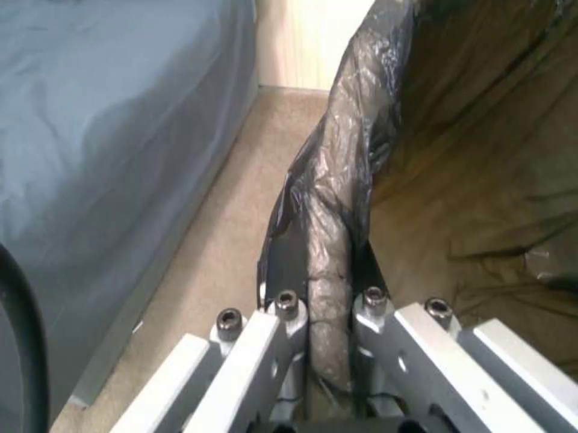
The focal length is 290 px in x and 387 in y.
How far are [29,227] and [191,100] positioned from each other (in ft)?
0.965

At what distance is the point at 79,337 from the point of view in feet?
1.252

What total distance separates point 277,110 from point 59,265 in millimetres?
662

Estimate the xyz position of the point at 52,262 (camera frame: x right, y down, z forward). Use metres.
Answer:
(-0.265, 0.034, 0.332)

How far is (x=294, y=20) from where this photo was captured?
0.805m

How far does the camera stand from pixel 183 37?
20.52 inches

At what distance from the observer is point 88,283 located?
0.382 m

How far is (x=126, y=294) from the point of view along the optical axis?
0.455m

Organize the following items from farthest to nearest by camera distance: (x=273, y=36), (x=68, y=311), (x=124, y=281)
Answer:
(x=273, y=36) → (x=124, y=281) → (x=68, y=311)

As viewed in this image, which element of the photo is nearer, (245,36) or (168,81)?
(168,81)

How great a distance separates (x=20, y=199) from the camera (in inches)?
12.49

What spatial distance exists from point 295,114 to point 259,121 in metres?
0.109

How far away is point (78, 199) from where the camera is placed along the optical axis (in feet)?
1.164

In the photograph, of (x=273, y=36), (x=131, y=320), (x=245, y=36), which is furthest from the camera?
(x=273, y=36)

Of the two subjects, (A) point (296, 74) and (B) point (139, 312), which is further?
(A) point (296, 74)

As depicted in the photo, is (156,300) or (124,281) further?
(156,300)

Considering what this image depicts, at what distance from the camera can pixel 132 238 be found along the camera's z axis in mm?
445

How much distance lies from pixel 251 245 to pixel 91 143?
1.090 feet

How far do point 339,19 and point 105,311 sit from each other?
725mm

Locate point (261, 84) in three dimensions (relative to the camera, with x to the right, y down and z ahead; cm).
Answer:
(-8.4, -34.0, 96.7)

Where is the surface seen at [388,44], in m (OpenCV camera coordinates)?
(0.043, -0.057, 0.125)

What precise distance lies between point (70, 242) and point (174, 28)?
0.337 m

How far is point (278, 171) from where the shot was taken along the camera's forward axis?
74.5cm
